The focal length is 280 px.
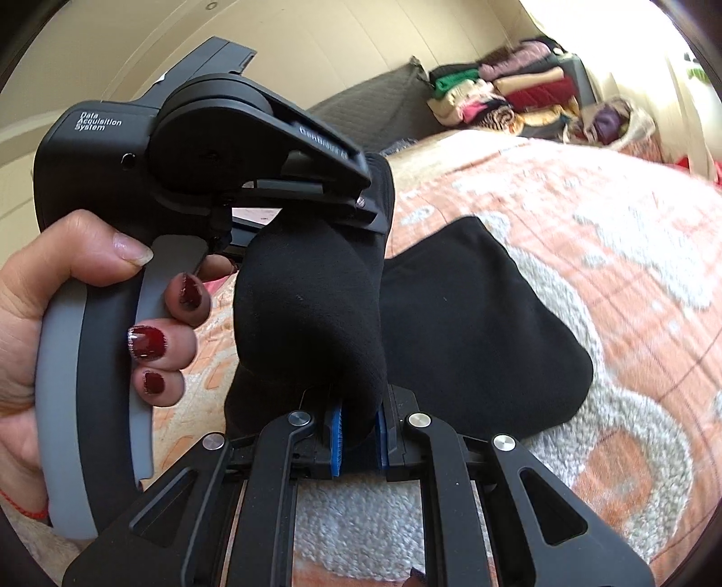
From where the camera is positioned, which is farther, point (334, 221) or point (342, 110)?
point (342, 110)

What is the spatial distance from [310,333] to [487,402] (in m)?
0.097

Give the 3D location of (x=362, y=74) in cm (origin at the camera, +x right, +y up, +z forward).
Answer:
(2.7, 176.5, 169.1)

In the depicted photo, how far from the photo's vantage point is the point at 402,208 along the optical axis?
0.510 meters

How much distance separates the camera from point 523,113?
1088 mm

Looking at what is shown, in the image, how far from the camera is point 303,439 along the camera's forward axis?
0.236 ft

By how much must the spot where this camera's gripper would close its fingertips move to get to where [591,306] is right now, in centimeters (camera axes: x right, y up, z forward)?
(14.7, 3.0, 0.2)

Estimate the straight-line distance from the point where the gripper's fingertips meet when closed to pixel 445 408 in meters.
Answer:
0.049

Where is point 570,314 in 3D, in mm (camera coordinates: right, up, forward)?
(133, -11, 138)

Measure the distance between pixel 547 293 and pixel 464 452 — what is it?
15.0 centimetres

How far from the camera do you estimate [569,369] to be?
0.105 m

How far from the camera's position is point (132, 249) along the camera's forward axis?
6.5cm

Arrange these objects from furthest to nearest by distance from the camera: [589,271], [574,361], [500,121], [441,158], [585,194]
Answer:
[500,121] > [441,158] > [585,194] > [589,271] > [574,361]

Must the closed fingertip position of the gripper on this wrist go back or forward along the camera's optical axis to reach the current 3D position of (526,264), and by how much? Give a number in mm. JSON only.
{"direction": "forward", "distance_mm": 71}

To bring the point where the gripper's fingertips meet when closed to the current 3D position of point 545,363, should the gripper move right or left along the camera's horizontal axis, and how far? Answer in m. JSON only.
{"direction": "right", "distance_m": 0.093}

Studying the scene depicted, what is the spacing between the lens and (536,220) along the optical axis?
24.7 centimetres

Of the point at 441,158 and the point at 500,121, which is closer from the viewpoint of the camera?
the point at 441,158

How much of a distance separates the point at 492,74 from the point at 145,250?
1852mm

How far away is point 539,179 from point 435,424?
414 mm

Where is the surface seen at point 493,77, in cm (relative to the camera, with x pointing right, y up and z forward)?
(78.6, 127.7, 109.7)

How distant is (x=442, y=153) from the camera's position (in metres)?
0.857

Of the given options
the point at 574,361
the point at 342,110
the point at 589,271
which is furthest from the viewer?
the point at 342,110

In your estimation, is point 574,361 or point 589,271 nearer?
point 574,361

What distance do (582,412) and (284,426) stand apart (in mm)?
137

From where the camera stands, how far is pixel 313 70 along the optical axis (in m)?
1.681

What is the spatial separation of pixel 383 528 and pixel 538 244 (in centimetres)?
25.0

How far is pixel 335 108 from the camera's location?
1723 millimetres
